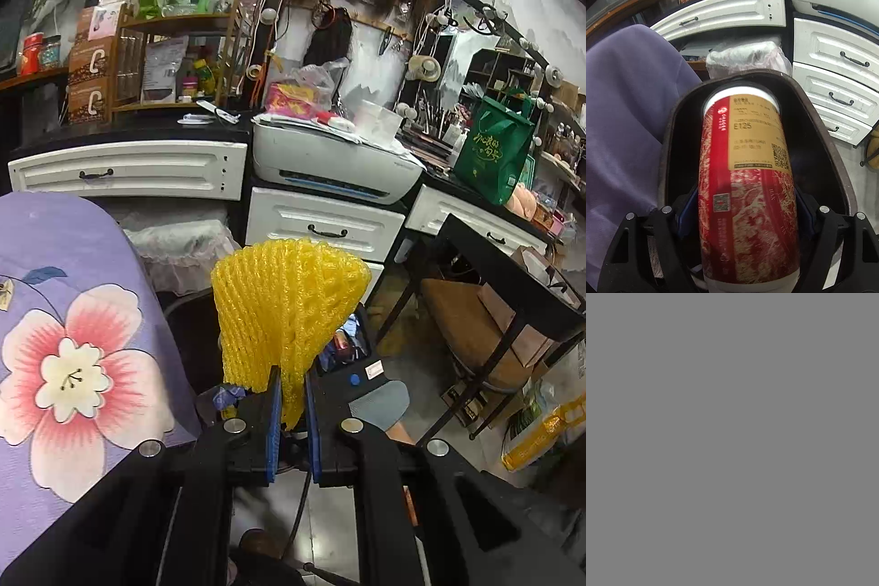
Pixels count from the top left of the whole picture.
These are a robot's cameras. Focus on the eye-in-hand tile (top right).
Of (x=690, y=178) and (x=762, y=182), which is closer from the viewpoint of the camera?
(x=762, y=182)

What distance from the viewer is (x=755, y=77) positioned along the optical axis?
8.43 inches

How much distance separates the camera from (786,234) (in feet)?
0.209

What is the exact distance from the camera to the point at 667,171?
0.160 m

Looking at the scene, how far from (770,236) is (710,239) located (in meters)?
0.034

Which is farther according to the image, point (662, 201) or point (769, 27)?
point (769, 27)

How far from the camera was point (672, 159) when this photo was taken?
17.7 centimetres

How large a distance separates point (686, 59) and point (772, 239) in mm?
890

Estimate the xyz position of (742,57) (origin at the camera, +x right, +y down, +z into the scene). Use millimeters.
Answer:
(30, -333, 444)

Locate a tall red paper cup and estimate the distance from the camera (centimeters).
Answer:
[747, 180], 7.4 centimeters

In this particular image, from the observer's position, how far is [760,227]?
6.3 centimetres

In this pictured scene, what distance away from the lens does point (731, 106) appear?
0.325 feet

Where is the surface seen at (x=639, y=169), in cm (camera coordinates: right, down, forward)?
(-10.5, 2.6, 12.9)

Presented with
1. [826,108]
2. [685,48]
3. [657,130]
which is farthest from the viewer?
[685,48]

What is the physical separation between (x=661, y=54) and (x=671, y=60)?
0.098 ft

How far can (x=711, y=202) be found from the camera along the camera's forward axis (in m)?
0.075

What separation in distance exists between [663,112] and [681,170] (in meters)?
0.098

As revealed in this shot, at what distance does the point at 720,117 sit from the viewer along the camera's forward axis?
9.8 cm

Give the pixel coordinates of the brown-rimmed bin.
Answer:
(831, 149)
